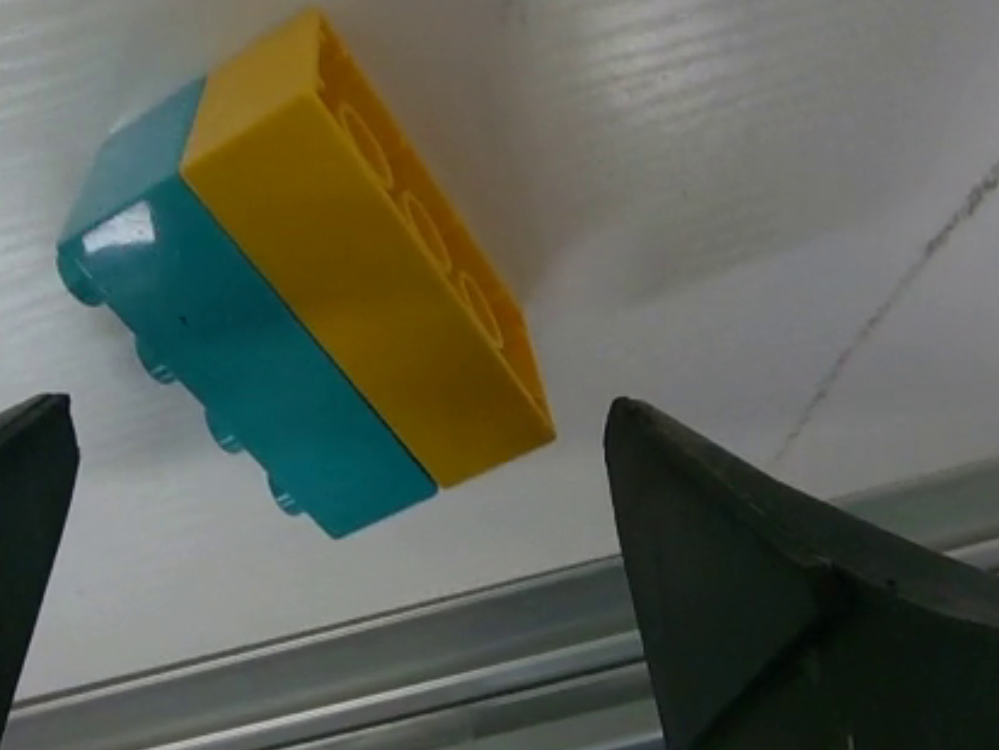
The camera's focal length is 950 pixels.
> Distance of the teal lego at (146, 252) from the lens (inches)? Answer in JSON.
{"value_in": 4.6}
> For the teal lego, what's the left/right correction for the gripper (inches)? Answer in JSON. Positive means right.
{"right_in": -0.9}
